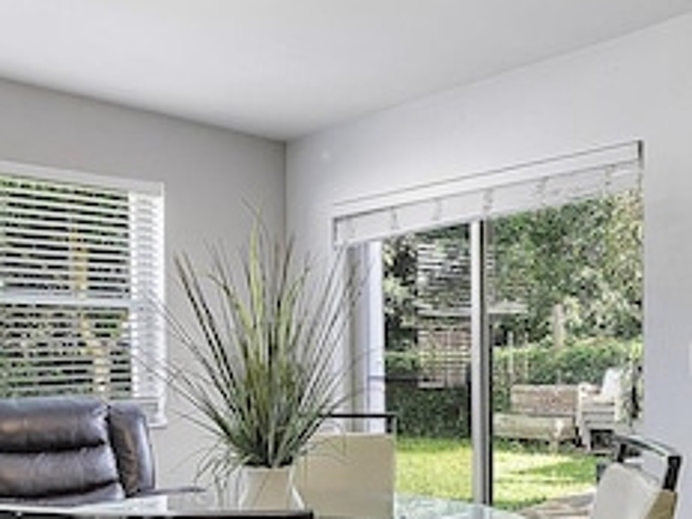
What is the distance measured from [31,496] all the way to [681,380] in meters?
2.65

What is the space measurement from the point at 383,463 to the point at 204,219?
7.66 feet

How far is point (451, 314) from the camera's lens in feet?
14.3

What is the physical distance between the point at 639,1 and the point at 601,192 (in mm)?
761

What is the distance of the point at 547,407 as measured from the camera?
399 centimetres

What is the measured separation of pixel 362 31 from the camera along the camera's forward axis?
11.6 feet

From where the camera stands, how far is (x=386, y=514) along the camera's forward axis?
8.15 ft

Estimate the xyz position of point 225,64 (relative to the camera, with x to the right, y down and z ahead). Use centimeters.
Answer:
(-51, -82, 393)

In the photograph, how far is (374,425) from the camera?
4944mm

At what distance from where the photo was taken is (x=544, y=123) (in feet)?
12.7

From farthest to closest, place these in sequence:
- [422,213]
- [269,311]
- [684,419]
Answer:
[422,213] → [684,419] → [269,311]

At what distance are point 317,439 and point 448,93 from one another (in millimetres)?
2128

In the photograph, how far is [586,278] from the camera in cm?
384

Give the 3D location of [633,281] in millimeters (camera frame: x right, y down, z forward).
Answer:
(1191, 103, 3582)

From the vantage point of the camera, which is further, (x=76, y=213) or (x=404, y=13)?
(x=76, y=213)

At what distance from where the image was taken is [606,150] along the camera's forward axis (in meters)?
3.60

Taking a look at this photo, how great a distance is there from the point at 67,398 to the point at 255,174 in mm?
1735

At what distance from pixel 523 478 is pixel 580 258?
1089mm

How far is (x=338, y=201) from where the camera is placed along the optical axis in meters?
4.89

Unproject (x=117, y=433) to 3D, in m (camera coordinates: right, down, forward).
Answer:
(-1.04, 0.82, 4.02)

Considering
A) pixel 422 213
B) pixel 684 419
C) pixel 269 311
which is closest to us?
pixel 269 311

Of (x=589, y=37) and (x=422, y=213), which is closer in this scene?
(x=589, y=37)
